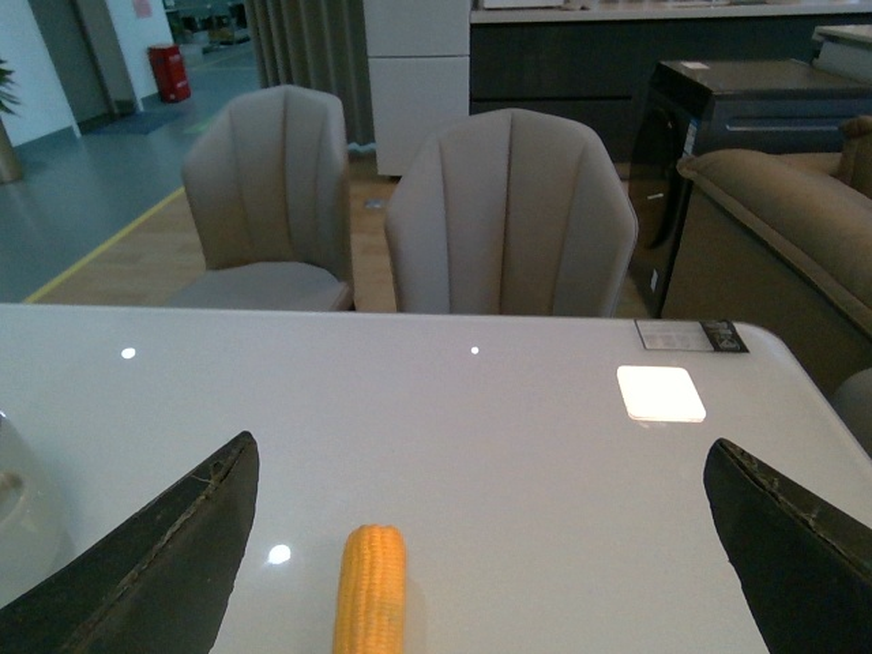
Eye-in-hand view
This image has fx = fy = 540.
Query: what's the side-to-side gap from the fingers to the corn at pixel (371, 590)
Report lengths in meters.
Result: Left 0.055 meters
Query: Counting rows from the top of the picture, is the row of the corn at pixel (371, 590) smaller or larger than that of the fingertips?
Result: Larger
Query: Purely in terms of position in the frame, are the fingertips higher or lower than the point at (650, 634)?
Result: Higher
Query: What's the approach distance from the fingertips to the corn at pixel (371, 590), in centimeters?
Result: Approx. 16.5 centimeters
